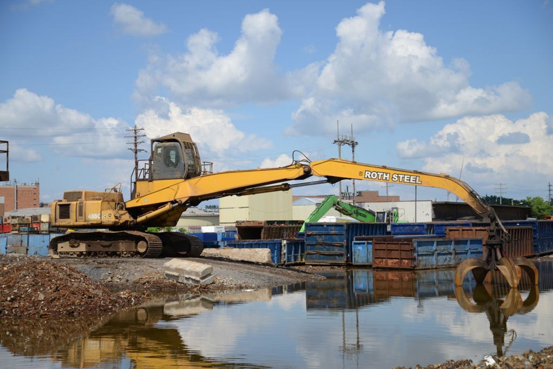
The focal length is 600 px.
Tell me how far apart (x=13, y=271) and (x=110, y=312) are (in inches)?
123

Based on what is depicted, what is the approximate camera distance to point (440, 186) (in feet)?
62.1

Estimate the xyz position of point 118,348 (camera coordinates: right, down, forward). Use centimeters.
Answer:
(-288, 298, 1095)

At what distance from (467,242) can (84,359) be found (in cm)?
2101

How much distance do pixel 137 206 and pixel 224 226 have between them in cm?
4521

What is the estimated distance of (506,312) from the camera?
1412 centimetres

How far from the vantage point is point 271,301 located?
651 inches

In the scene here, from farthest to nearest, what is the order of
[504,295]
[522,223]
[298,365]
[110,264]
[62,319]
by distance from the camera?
[522,223]
[110,264]
[504,295]
[62,319]
[298,365]

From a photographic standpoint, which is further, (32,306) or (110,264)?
(110,264)

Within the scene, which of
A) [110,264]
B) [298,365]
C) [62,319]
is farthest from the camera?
[110,264]

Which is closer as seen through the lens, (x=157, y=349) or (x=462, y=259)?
(x=157, y=349)

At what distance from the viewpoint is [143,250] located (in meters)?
23.5

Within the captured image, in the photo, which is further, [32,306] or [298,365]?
[32,306]

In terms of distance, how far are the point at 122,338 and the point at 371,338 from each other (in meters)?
4.85

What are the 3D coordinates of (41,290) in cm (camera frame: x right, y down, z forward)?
(-591, 267, 1515)

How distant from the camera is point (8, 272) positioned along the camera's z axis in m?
16.0

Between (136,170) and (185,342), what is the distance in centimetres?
1364

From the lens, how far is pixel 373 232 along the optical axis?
31.2 meters

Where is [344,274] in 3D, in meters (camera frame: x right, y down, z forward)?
(2.74, 3.65, 24.33)

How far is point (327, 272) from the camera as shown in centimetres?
2564

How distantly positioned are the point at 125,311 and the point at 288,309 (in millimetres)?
4112

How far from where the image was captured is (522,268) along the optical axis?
23.1m

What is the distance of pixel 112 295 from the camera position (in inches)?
638
